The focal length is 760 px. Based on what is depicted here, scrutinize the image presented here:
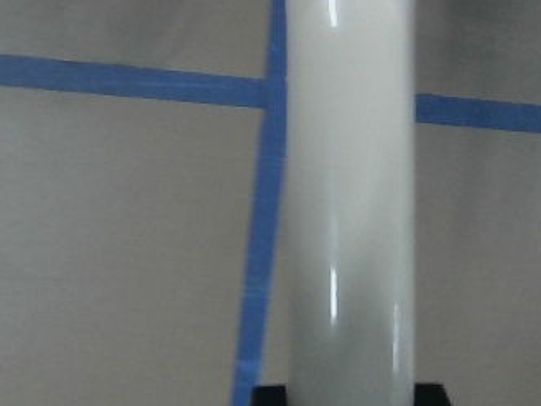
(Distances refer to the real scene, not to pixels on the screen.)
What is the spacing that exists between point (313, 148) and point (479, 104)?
14.0 centimetres

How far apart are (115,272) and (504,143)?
14.3 centimetres

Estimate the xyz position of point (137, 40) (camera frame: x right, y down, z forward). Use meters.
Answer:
(-0.042, -0.051, 0.239)

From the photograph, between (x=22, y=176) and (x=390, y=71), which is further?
(x=22, y=176)

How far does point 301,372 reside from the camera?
138 mm

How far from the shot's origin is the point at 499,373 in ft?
0.985

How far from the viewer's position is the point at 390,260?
13.5cm

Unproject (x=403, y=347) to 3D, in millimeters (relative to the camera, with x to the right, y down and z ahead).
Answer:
(24, 26, 137)

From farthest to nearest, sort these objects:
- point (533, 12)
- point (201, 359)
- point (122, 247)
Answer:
point (201, 359) → point (122, 247) → point (533, 12)

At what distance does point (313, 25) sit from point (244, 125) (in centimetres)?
12.2

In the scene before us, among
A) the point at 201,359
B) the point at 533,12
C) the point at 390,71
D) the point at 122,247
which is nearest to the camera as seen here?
the point at 390,71

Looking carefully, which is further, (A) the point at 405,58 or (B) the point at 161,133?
(B) the point at 161,133

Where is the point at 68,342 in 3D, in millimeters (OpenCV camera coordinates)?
(-72, 50, 278)

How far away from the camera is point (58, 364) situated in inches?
11.06

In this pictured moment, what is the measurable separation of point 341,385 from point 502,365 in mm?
184

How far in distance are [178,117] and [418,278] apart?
10.6 cm

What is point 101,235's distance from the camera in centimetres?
26.3

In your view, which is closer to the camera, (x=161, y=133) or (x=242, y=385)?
(x=161, y=133)

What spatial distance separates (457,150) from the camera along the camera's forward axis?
262 mm

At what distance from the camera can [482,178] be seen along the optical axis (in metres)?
0.268

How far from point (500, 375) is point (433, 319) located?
0.040 metres

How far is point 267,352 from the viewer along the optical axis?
0.287m

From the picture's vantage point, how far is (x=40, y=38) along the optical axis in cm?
23.6
